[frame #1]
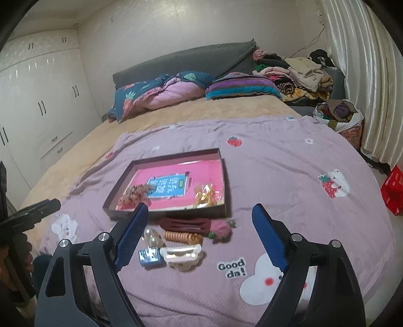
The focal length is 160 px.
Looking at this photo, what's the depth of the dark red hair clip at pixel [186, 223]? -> about 29.4 centimeters
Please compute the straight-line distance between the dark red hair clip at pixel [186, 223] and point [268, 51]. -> about 233.2 centimeters
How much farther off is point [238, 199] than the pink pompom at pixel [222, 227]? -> about 7.5 centimeters
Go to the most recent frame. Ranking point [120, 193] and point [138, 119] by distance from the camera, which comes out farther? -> point [138, 119]
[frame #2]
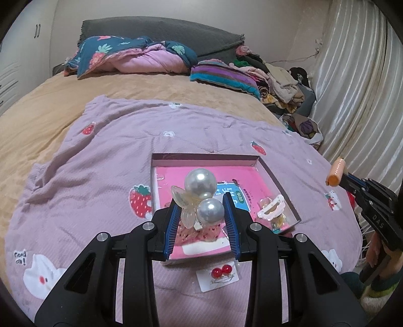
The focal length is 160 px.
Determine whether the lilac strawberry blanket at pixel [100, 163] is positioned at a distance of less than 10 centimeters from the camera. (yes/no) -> no
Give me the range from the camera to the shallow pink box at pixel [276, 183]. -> about 37.3 centimeters
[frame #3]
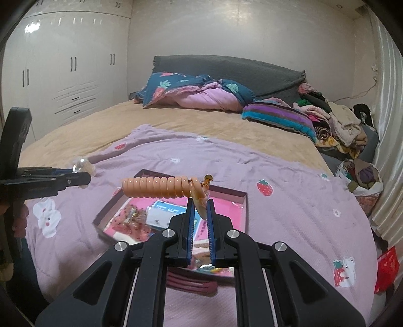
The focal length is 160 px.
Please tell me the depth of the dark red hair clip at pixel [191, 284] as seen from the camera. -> about 20.4 centimeters
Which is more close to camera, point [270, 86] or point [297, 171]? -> point [297, 171]
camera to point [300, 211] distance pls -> about 35.7 centimeters
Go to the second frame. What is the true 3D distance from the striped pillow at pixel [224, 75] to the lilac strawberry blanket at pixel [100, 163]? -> about 109.2 centimeters
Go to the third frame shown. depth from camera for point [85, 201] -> about 33.6 centimeters
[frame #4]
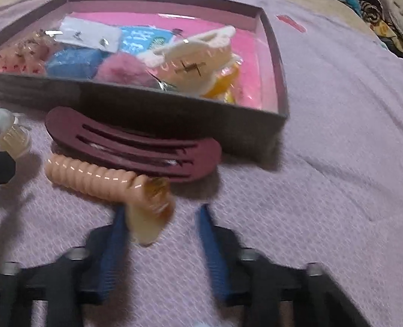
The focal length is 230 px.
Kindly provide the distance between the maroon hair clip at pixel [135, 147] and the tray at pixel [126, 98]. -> about 2.8 centimeters
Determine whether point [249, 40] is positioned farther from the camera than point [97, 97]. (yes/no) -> yes
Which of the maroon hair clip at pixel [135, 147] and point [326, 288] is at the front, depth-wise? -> point [326, 288]
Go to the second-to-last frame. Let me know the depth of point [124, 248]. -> about 6.2 centimeters
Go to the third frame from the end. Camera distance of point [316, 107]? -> about 150.2 centimeters
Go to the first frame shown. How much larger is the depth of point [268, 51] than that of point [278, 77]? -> about 27.8 centimeters
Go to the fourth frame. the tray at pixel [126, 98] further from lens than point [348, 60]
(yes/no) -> no
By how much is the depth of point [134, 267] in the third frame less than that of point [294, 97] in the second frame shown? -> 146.5 centimeters
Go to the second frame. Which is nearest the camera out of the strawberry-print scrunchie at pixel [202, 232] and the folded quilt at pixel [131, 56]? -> the strawberry-print scrunchie
